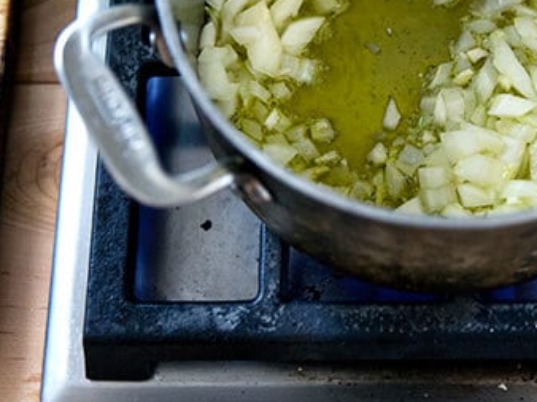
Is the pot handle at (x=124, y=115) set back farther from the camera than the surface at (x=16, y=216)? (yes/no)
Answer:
No
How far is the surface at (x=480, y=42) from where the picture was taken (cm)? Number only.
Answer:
88.9
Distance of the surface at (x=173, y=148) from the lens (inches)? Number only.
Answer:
35.5
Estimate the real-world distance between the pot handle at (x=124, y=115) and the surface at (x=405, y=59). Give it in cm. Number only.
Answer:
19.2
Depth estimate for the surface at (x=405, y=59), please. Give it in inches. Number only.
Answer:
35.0
